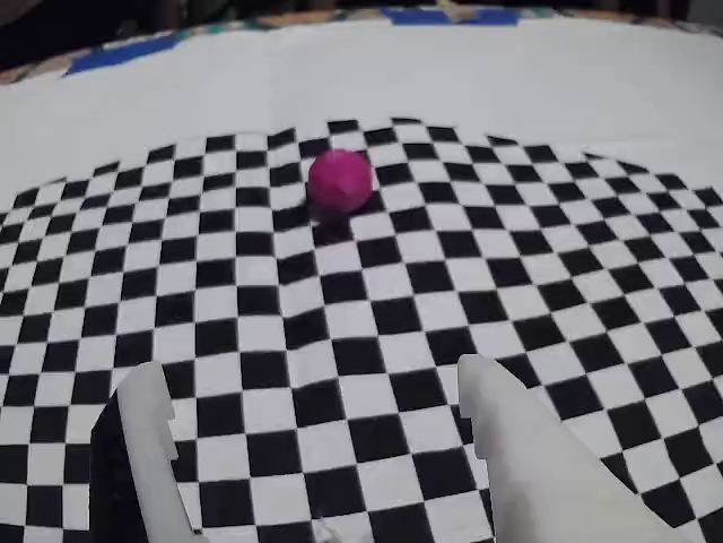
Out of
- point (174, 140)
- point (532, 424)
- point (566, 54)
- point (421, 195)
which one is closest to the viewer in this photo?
point (532, 424)

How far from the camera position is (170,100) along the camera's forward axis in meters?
0.418

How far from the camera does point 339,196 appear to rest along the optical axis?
0.987 feet

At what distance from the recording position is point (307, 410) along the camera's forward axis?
231mm

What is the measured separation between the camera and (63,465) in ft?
0.656

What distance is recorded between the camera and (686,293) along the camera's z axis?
0.285m

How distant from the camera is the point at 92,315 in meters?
0.262

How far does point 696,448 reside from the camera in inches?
8.59

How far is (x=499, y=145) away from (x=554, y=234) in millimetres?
88

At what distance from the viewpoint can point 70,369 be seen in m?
0.237

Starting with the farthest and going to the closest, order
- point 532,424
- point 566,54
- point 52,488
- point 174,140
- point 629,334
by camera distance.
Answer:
1. point 566,54
2. point 174,140
3. point 629,334
4. point 52,488
5. point 532,424

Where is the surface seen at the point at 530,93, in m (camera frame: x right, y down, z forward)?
(0.092, -0.130, 0.439)

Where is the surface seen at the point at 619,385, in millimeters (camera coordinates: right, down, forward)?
(89, 49, 241)

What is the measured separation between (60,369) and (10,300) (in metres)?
0.068

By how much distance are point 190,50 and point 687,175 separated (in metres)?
0.416

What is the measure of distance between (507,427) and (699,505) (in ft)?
0.533

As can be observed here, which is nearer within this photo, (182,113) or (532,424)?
(532,424)

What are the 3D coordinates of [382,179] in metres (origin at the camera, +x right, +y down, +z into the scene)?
(-0.013, -0.049, 0.340)

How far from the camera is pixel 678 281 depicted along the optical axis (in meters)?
0.292

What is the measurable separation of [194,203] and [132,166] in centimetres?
7.0

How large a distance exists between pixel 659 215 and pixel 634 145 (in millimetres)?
80

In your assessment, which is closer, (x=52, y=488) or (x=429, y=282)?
(x=52, y=488)

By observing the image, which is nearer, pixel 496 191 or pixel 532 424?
pixel 532 424
